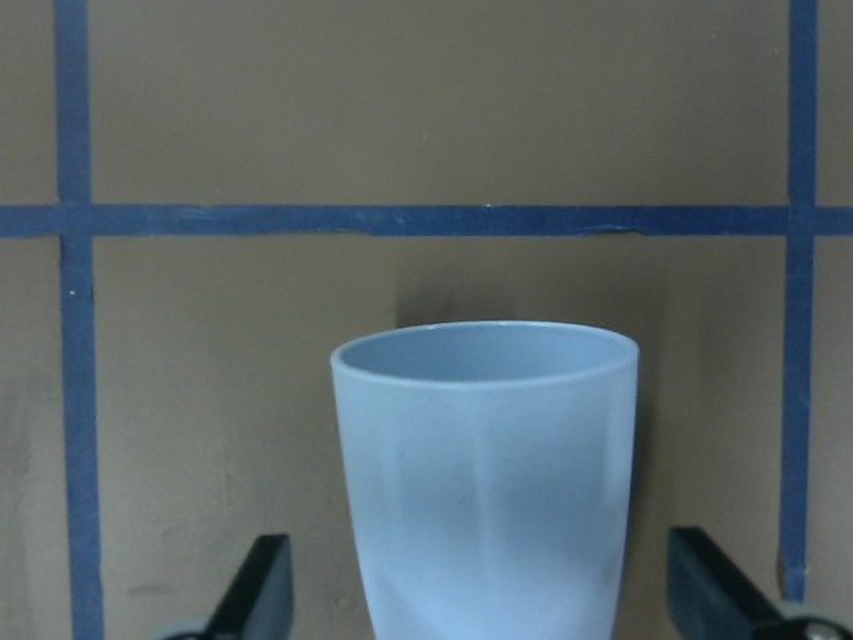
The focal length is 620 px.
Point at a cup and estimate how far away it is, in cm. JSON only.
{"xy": [487, 432], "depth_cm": 13.5}
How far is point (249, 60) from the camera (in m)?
0.19
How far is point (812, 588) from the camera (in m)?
0.21
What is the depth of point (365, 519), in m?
0.16
